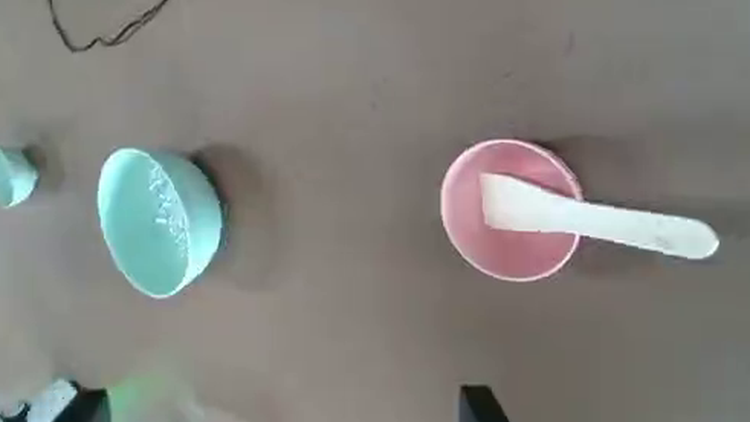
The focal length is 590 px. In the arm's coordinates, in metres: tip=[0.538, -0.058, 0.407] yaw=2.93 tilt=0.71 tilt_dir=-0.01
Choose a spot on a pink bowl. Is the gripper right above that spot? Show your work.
Pink bowl: pixel (517, 253)
Where the gripper would land: (652, 151)
Offset right in the picture ≈ -0.089 m
Offset up in the picture ≈ -0.096 m
Picture right, in the arm's axes = (cos(yaw), sin(yaw)) = (cos(2.93), sin(2.93)) = (-0.978, 0.210)
Picture up, in the arm's axes = (-sin(yaw), cos(yaw)) = (-0.210, -0.978)
Move = offset right · picture right + offset up · picture up = -0.089 · (-0.978, 0.210) + (-0.096) · (-0.210, -0.978) = (0.107, 0.075) m
New position = tip + move = (0.538, -0.058) + (0.107, 0.075) = (0.645, 0.017) m
Length of the move = √(0.107² + 0.075²) = 0.131 m
Lined up (within 0.02 m)? 0.131 ≥ 0.02, so no
